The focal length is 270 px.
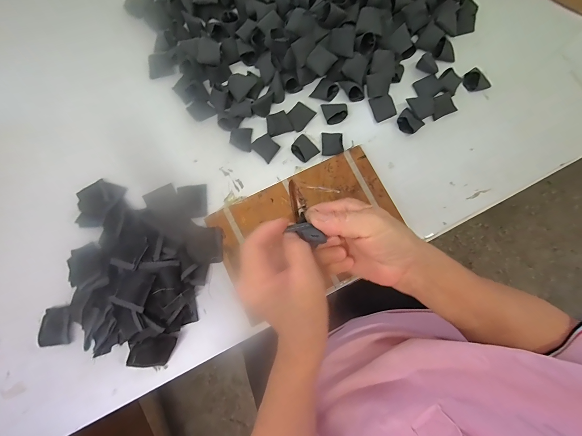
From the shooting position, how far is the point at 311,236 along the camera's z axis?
0.770ft

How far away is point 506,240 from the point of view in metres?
1.12

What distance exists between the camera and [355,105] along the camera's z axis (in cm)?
46.9

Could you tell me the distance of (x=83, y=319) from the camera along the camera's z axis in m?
0.39

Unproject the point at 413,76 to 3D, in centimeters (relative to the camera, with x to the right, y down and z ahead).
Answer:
(21.1, -24.5, 47.3)

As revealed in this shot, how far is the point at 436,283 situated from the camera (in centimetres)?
25.3

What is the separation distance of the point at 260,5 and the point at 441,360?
560 mm

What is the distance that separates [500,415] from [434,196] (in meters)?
0.31

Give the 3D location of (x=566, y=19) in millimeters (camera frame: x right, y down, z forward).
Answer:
(487, -352, 487)

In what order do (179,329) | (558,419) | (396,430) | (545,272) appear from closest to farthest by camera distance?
(558,419), (396,430), (179,329), (545,272)

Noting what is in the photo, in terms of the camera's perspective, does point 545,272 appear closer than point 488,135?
No

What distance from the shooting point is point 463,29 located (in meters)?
0.47

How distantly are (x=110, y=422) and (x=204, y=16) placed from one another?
0.95 m

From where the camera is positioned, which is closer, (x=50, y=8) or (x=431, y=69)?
(x=431, y=69)

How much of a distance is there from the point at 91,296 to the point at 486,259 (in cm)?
132.4

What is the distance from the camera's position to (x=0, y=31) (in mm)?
570

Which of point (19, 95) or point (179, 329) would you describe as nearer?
point (179, 329)

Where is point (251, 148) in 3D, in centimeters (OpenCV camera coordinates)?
(-6.5, -11.6, 45.4)

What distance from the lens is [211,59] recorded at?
0.44 m

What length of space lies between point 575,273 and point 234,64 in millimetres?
1465

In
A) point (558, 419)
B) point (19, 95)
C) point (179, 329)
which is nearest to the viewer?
point (558, 419)

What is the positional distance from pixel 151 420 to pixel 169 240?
89.6 centimetres

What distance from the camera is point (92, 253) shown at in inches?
15.86
